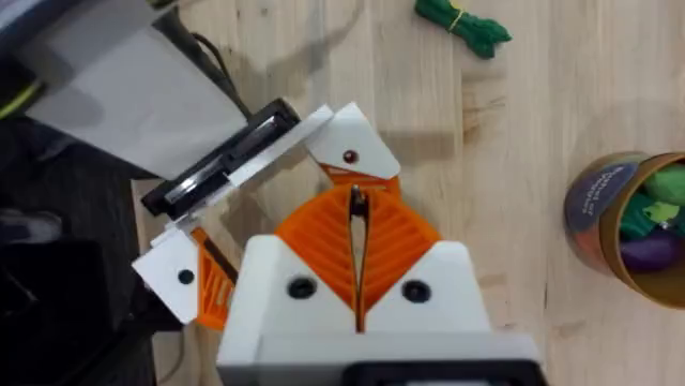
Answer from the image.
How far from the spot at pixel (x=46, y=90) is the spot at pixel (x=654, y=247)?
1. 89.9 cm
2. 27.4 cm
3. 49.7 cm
3.
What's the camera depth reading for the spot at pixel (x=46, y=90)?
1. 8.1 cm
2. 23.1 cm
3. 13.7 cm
3.
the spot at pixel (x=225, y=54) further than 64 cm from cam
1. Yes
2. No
2.
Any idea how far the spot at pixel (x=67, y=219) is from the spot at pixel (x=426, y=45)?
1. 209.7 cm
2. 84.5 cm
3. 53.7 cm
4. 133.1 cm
4.
